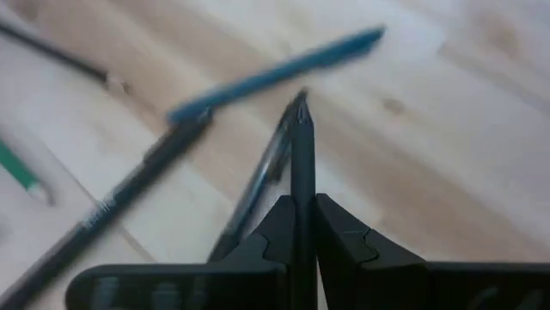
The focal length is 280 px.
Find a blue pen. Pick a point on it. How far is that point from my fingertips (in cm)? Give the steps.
Where the fingertips would meet: at (303, 203), depth ≈ 10.9 cm
Blue pen: at (356, 46), depth ≈ 17.2 cm
Ahead = object depth − fingertip depth = 17.2 − 10.9 = 6.3 cm
Right of the fingertips ≈ 3.9 cm
Down from the fingertips ≈ -8.6 cm
Straight-line distance = √(ahead² + right² + down²) = √(6.3² + 3.9² + (-8.6)²) = 11.4 cm
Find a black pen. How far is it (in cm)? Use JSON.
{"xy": [174, 143], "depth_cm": 14.7}
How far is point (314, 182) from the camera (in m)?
0.11
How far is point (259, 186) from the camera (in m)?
0.14
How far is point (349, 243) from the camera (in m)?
0.07
